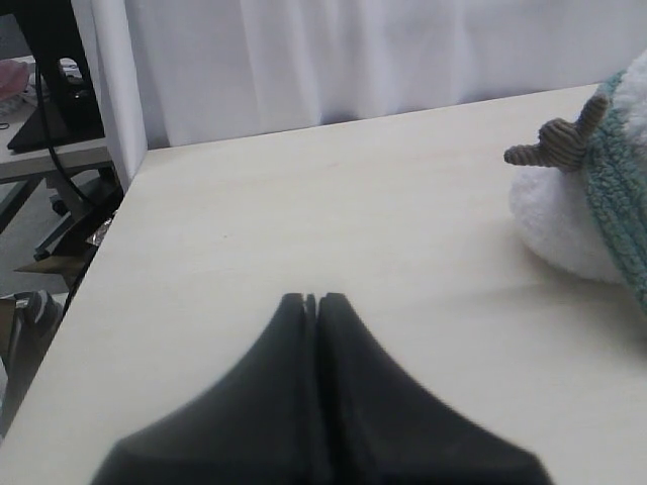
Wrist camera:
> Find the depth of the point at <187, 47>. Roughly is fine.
The point at <187, 47> lies at roughly 60 cm from the camera.
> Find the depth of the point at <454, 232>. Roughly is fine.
The point at <454, 232> lies at roughly 44 cm from the camera.
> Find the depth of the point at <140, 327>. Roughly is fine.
The point at <140, 327> lies at roughly 40 cm from the camera.
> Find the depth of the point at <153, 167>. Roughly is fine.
The point at <153, 167> lies at roughly 64 cm from the camera.
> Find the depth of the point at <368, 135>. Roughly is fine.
The point at <368, 135> lies at roughly 64 cm from the camera.
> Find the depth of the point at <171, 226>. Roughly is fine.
The point at <171, 226> lies at roughly 52 cm from the camera.
